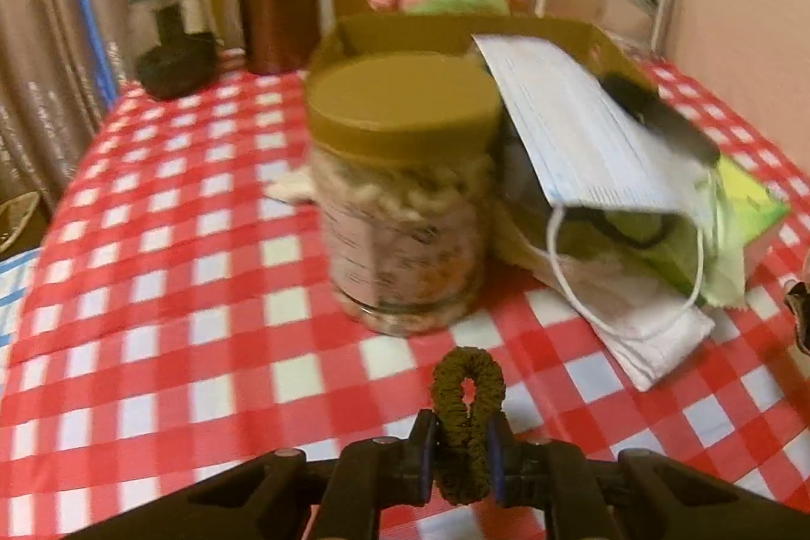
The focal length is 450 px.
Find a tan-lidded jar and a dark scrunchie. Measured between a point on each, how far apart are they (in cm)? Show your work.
Tan-lidded jar: pixel (403, 127), depth ≈ 16.9 cm
Dark scrunchie: pixel (460, 458), depth ≈ 13.3 cm
Gap across the image ≈ 12.1 cm
Depth gap = 16.9 − 13.3 = 3.6 cm
Total distance = √(gap across the image² + depth gap²) = √(12.1² + 3.6²) = 12.6 cm
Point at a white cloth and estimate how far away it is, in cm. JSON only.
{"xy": [631, 298], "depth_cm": 24.3}
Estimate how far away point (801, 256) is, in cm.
32.8
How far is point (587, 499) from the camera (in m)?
0.075
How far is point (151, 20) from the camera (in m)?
0.367
